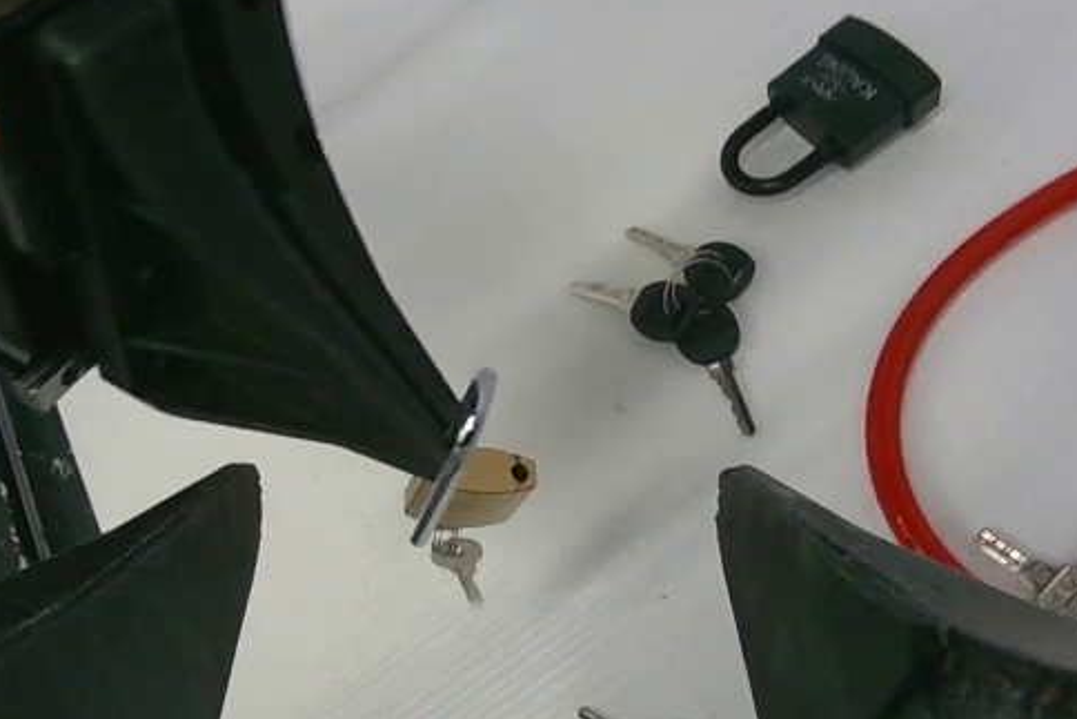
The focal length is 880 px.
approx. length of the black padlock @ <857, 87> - 8.6 centimeters
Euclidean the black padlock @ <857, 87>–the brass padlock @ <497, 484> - 25.4 centimeters
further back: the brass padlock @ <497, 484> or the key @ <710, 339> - The key
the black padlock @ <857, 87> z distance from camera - 36.3 centimeters
